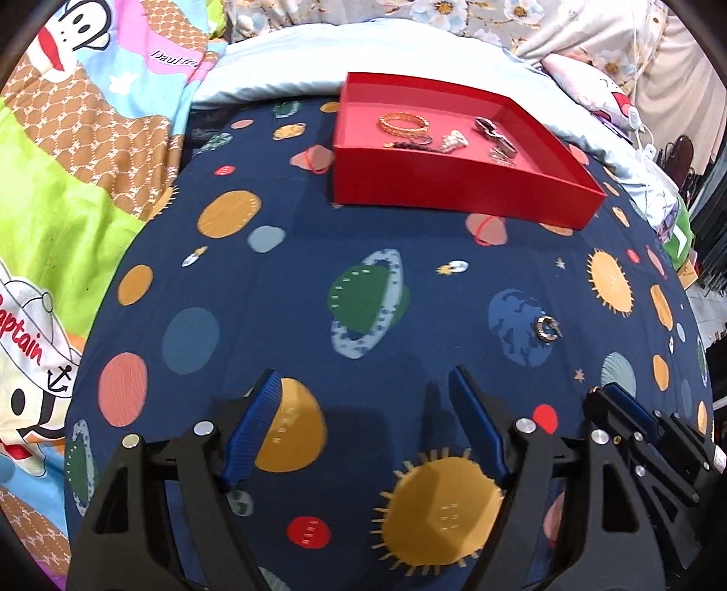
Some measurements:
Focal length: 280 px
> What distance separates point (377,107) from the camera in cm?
Depth: 31.3 cm.
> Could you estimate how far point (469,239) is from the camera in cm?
19.2 cm.
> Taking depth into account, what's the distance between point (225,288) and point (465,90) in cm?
roughly 39.1 cm
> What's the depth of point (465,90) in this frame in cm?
I'd say 29.7 cm.
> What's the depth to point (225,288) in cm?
Roughly 16.0 cm from the viewpoint.
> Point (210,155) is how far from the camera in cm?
Somewhere near 24.9 cm.
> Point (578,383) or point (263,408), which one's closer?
Point (263,408) is the nearer one.
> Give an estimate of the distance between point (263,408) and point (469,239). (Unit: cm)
Approximately 17.3 cm.
